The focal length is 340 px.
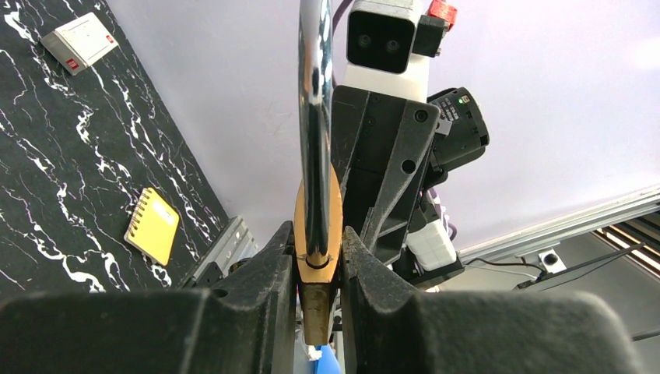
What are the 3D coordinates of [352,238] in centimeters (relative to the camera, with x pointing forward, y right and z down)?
(12.1, 1.0, 1.7)

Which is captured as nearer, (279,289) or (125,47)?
(279,289)

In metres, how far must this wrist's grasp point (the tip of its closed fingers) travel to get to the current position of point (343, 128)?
0.08

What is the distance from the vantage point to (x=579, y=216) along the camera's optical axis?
746 mm

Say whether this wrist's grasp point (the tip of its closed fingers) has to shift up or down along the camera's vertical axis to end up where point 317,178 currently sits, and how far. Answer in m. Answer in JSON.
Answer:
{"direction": "up", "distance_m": 0.021}

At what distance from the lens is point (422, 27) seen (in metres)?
0.21

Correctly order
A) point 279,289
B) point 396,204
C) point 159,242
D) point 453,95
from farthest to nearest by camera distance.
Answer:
point 159,242
point 453,95
point 396,204
point 279,289

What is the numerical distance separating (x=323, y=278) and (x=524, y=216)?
80.8 cm

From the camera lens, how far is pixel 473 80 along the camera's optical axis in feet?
2.17

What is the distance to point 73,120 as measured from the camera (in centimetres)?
45.9

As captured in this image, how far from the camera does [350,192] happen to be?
0.741ft

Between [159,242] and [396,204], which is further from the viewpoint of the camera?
[159,242]

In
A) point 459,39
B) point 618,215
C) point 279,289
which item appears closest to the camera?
point 279,289

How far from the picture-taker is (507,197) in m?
0.75

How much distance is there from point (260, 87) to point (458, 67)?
1.307 ft

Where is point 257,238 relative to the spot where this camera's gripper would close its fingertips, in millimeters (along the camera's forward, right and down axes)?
(687, -163, 103)

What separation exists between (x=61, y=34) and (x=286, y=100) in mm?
379

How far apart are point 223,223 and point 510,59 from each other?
67.2cm

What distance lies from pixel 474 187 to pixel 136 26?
0.79 m

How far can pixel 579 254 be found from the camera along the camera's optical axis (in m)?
3.29

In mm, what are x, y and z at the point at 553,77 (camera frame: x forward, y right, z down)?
(649, 449, -220)

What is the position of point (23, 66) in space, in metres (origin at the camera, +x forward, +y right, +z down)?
(0.417, -0.377, -0.155)

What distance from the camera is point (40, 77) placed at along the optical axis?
434 millimetres

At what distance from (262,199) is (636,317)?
129.42 inches

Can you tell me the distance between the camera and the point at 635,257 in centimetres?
301.3

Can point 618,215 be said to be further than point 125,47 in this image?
Yes

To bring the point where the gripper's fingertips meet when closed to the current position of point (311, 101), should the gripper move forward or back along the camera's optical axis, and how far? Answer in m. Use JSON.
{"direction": "back", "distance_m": 0.061}
